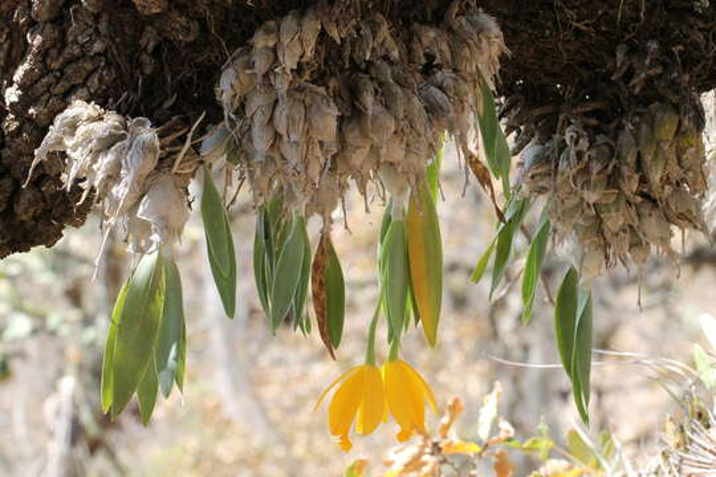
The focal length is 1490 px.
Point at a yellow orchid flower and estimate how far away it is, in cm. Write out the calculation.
Pixel: (356, 403)
Opposite edges: (341, 448), (371, 365)
Span in pixels = sqrt((371 - 341)^2 + (448 - 365)^2) = 88 px
Physical span ≈ 7.0 cm
Depth = focal length * physical span / span in pixels = 1490 * 7.0 / 88 = 118.5 cm
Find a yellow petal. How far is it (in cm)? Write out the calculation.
Pixel: (398, 398)
Opposite edges: (390, 362), (406, 437)
Span in pixels = sqrt((406 - 390)^2 + (437 - 362)^2) = 77 px
Physical span ≈ 6.1 cm
Depth = focal length * physical span / span in pixels = 1490 * 6.1 / 77 = 118.0 cm
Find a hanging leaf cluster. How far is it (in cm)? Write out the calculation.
Pixel: (145, 338)
Opposite edges: (142, 422), (162, 252)
Span in pixels = sqrt((162 - 142)^2 + (422 - 252)^2) = 171 px
Physical span ≈ 12.5 cm
Depth = focal length * physical span / span in pixels = 1490 * 12.5 / 171 = 108.9 cm
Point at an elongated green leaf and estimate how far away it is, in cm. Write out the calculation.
Pixel: (137, 329)
Opposite edges: (116, 416), (155, 252)
Span in pixels = sqrt((155 - 116)^2 + (416 - 252)^2) = 169 px
Physical span ≈ 12.2 cm
Depth = focal length * physical span / span in pixels = 1490 * 12.2 / 169 = 107.6 cm
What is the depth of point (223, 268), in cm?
110.1
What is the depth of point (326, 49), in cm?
108.0
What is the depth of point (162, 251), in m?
1.080
